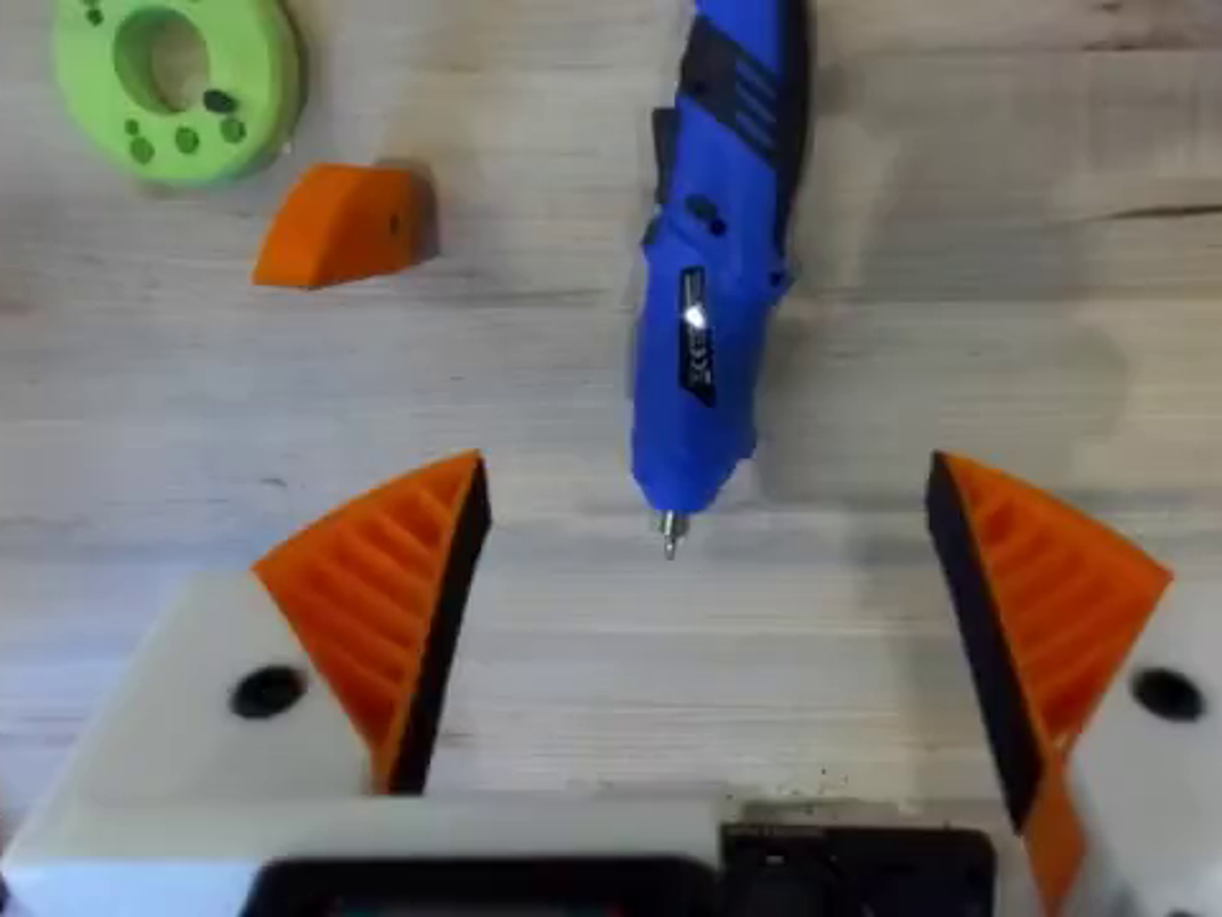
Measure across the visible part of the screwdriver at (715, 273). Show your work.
Actual size ≈ 5.2 cm
Opposite edges: (645, 268), (787, 280)
Apparent size = sqrt((787 - 645)^2 + (280 - 268)^2) = 143 px
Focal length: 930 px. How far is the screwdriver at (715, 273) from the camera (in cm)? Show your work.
Depth = focal length * actual size / apparent size = 930 * 5.2 / 143 = 33.8 cm
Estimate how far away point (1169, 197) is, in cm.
35.4
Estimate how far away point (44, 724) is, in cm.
45.2
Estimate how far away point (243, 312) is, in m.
0.390
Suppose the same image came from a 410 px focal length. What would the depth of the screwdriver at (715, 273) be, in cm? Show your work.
Depth = focal length * actual size / apparent size = 410 * 5.2 / 143 = 14.9 cm
